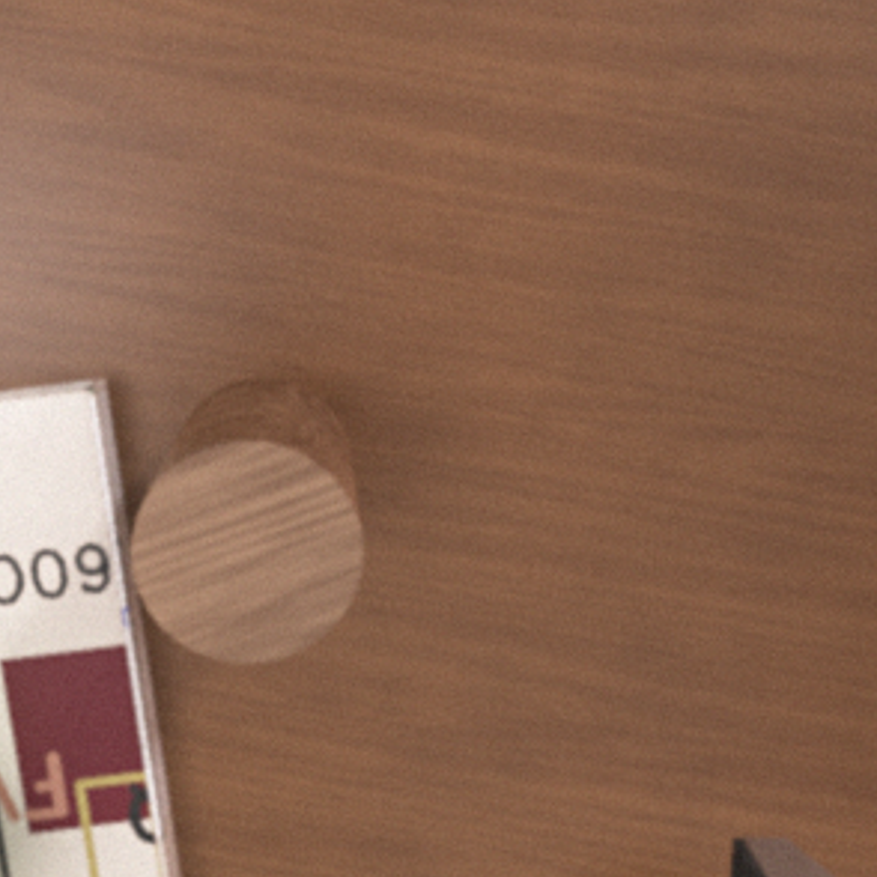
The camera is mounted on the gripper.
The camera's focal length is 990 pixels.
What vertical correction in the tool frame aligns the tool tip with the cylinder in centimetres? -> 1.0 cm up
Report the distance the cylinder lies ahead of the fingertips along the gripper's heading. I need it in centimetres. -> about 6.5 cm
